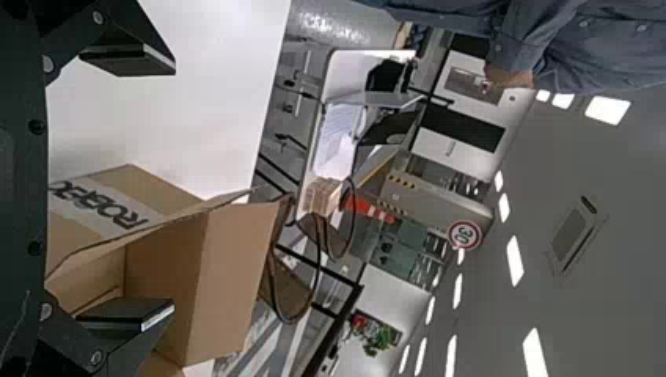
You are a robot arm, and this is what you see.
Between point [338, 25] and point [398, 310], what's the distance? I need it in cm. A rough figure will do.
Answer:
910cm.
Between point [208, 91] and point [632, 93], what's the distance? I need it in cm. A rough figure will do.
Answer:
498cm.
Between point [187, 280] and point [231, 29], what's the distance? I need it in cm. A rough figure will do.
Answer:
29cm.
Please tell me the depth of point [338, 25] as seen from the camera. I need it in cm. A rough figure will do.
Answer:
285cm.
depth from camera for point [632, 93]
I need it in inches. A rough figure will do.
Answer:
149in.
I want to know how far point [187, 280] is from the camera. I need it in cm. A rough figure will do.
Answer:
34cm.
